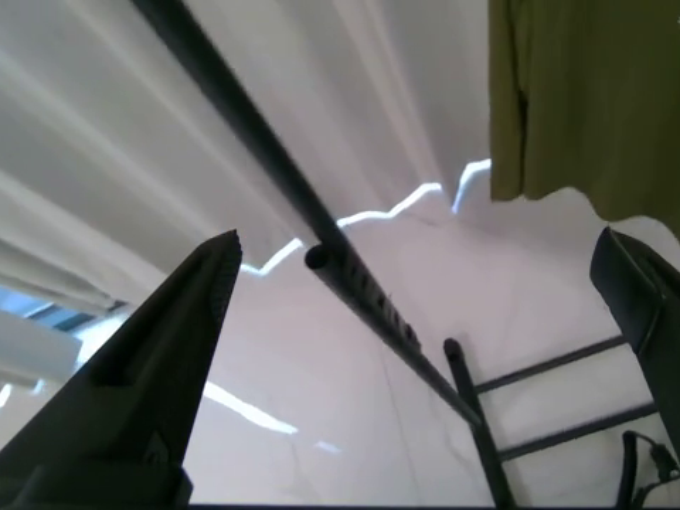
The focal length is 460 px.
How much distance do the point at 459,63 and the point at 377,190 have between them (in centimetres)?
40.6

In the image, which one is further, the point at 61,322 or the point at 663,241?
the point at 61,322

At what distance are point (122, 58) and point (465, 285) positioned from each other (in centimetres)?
87.3

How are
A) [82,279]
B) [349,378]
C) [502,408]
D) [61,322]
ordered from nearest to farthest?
1. [502,408]
2. [349,378]
3. [82,279]
4. [61,322]

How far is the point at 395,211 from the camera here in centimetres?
133.0

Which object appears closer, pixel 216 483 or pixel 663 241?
pixel 663 241

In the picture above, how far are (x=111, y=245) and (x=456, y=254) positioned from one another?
0.882m

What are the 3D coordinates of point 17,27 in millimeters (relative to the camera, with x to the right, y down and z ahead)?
(-529, -376, 804)

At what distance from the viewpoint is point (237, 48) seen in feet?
2.966

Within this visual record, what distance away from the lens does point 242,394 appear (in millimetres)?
1238

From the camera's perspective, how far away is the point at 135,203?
1.167 metres

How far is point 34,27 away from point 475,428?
107.7cm

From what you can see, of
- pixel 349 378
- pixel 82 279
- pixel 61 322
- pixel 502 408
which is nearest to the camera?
pixel 502 408

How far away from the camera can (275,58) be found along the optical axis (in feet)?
3.067

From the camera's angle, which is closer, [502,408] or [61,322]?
[502,408]

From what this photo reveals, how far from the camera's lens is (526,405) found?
934mm

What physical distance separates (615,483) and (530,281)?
0.450 meters

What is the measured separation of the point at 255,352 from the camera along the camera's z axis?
4.232 feet

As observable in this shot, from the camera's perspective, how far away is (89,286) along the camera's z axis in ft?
4.633

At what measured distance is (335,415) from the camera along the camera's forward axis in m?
1.103

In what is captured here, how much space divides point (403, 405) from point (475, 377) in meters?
0.177

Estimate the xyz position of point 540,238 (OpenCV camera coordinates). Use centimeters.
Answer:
(50.0, -4.0, 110.8)

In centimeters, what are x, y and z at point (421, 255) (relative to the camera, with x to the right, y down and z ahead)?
(22.2, 0.2, 122.8)
